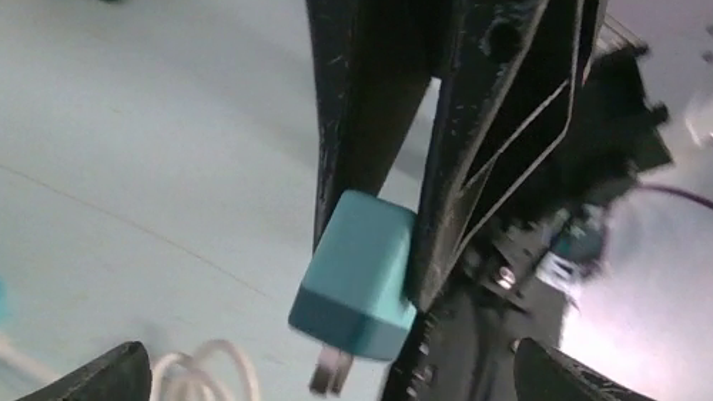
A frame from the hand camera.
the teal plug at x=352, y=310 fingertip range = 2.2 cm
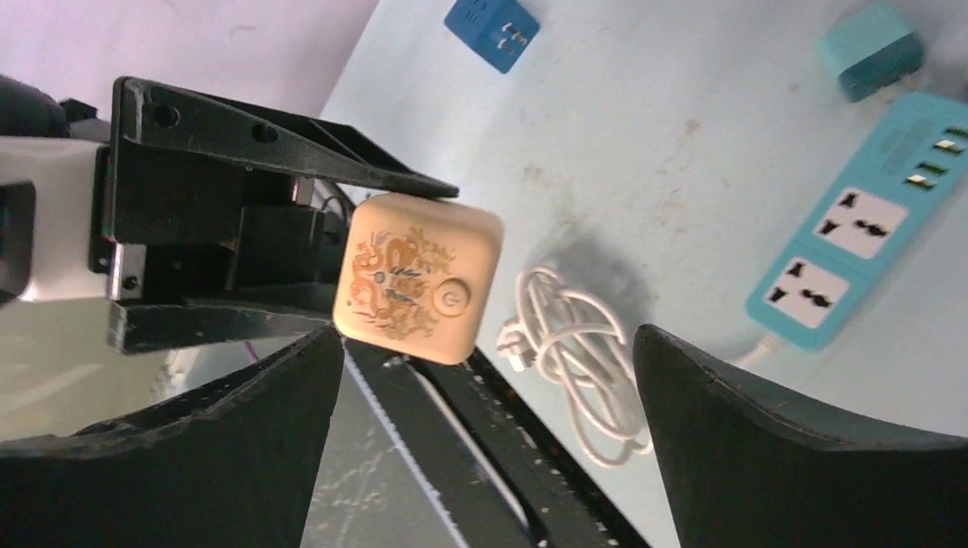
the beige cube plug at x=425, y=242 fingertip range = 4.8 cm
